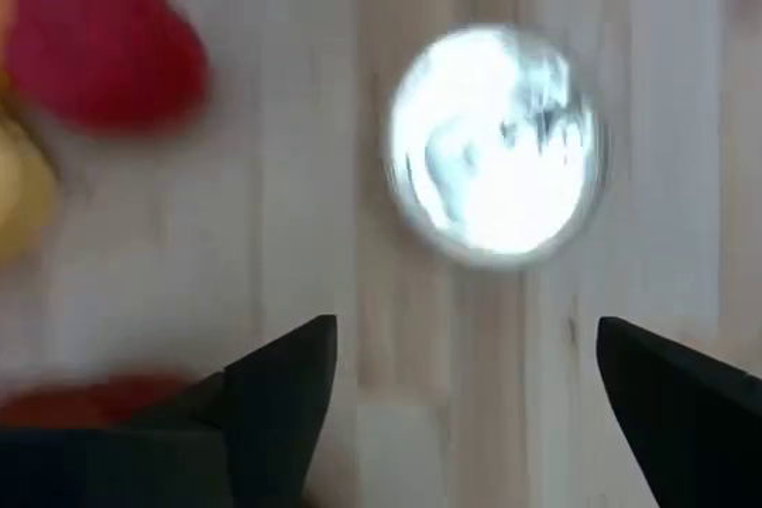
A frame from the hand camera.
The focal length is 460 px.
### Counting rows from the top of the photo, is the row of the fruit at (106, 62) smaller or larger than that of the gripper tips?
smaller

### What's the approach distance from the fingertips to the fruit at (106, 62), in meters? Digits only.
0.076

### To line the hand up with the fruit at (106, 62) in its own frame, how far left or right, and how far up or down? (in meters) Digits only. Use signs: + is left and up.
(0.122, 0.063)

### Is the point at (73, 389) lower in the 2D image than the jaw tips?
yes

